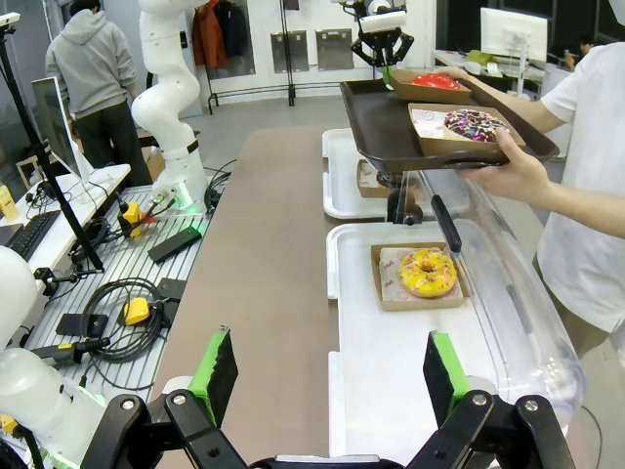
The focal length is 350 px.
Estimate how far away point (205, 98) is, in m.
3.987
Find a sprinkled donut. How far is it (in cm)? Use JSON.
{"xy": [472, 124], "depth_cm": 47.1}
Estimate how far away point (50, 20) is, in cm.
282.9
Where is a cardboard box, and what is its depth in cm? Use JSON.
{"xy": [439, 141], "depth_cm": 44.8}
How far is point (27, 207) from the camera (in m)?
1.062
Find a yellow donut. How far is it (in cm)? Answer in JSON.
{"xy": [428, 274], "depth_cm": 53.4}
